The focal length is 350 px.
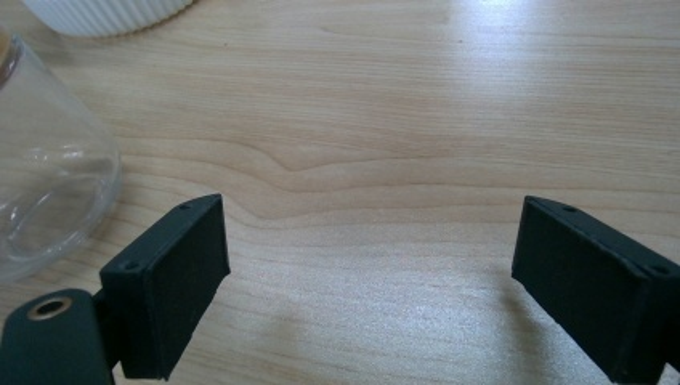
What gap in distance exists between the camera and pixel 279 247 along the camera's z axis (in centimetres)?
12.9

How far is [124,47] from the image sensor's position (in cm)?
24.4

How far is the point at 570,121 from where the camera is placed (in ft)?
0.460

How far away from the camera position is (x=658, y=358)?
6.1 centimetres

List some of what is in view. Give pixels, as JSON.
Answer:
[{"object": "glass jar", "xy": [44, 175]}]

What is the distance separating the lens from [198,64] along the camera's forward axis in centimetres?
21.3

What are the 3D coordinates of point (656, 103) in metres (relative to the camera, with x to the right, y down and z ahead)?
(0.127, -0.035, 0.138)

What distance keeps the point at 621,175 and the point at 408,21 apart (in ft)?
0.447

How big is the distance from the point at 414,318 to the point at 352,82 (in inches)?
4.69

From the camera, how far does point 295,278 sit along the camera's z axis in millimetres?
120

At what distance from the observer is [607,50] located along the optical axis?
16.0cm

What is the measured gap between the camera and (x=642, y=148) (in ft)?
0.418

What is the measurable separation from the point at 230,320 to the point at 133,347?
5.4 cm

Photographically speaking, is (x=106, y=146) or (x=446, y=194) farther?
(x=106, y=146)

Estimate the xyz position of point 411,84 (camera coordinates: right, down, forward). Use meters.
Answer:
(0.035, -0.052, 0.169)

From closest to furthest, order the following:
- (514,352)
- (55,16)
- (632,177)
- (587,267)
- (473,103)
(587,267)
(514,352)
(632,177)
(473,103)
(55,16)

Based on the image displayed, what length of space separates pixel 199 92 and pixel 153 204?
76mm

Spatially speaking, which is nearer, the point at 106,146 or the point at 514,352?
the point at 514,352
